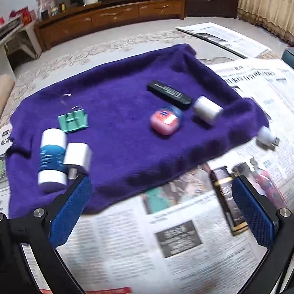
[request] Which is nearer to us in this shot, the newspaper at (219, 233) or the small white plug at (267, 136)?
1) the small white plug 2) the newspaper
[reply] 2)
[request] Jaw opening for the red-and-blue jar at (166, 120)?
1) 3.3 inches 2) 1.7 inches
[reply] 2)
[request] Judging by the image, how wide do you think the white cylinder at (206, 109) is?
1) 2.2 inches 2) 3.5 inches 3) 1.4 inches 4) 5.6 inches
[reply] 3)
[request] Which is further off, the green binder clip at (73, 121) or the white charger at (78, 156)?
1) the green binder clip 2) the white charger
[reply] 1)
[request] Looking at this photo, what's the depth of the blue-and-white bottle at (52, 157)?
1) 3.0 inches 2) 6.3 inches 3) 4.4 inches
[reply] 2)
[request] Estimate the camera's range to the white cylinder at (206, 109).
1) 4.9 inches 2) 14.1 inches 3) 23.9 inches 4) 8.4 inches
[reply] 4)
